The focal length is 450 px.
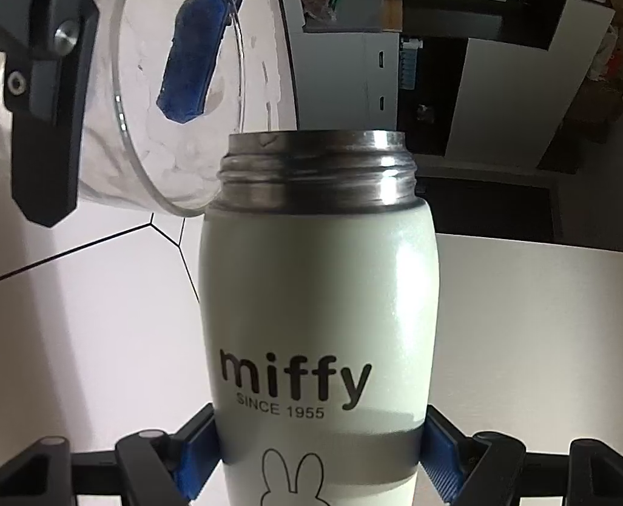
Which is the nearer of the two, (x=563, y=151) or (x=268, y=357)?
(x=268, y=357)

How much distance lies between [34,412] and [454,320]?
53.62 inches

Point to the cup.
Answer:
(172,81)

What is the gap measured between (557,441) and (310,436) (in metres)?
1.472

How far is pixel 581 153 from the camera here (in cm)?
277.3

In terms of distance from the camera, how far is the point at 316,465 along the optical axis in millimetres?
88

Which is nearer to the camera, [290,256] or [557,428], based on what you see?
[290,256]

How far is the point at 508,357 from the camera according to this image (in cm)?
131.8

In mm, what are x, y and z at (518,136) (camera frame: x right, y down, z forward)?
(1370, -804, 2710)

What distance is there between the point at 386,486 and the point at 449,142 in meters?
3.126

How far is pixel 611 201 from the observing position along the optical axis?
2443 millimetres

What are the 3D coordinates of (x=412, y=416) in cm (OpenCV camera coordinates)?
(2.3, 3.7, 9.6)

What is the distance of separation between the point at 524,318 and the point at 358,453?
1449mm

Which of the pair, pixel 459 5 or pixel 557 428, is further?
pixel 459 5

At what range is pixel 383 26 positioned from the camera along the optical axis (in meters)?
2.096

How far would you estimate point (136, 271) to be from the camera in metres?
0.257

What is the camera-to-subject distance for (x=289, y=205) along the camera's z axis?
0.270 feet

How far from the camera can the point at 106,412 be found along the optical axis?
222 millimetres
